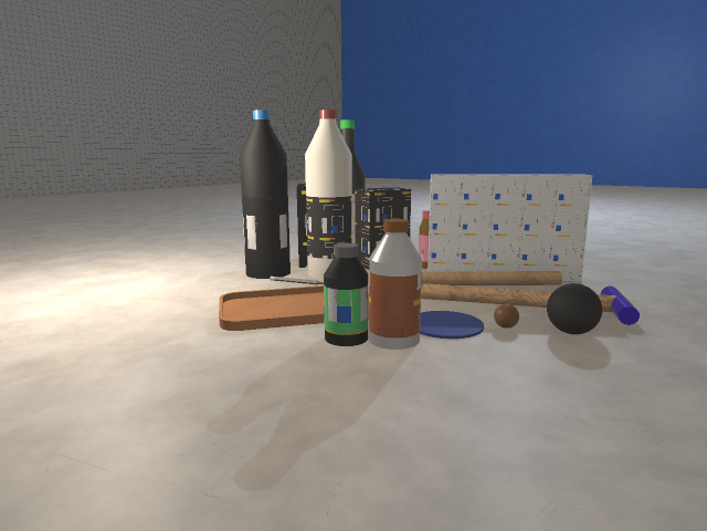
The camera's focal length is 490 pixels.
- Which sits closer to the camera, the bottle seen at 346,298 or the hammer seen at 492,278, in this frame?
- The bottle
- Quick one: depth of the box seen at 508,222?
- 89.1 cm
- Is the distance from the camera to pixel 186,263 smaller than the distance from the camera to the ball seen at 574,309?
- No
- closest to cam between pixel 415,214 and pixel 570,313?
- Pixel 570,313
